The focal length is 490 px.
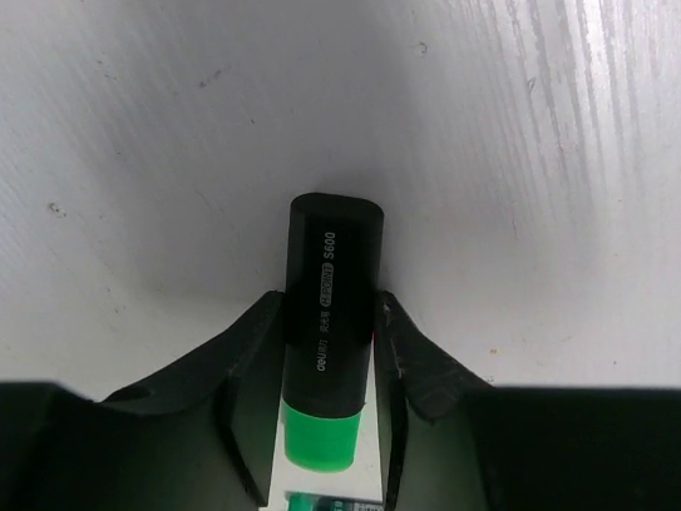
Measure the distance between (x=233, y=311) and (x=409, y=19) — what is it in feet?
0.327

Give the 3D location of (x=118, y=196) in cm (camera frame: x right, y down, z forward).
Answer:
(-6.1, -1.6, 13.6)

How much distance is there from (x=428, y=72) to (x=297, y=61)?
30mm

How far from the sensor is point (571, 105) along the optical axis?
0.367 ft

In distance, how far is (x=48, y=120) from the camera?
0.125 meters

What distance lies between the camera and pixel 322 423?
0.150 m

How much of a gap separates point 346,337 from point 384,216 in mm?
36

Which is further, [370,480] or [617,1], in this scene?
[370,480]

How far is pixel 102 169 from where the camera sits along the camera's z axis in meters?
0.131

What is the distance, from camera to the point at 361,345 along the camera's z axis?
14.3 centimetres

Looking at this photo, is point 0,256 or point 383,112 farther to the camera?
point 0,256

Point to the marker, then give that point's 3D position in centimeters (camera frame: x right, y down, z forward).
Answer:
(334, 253), at (-0.2, -0.1, 12.8)

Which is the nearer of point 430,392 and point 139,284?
point 430,392

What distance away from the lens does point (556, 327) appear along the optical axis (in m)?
0.151

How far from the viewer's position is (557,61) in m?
0.107

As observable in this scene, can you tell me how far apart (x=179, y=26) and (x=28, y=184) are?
6.6 centimetres

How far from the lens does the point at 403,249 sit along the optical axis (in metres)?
0.139

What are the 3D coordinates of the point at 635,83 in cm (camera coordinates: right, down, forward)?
(6.6, -3.9, 10.8)
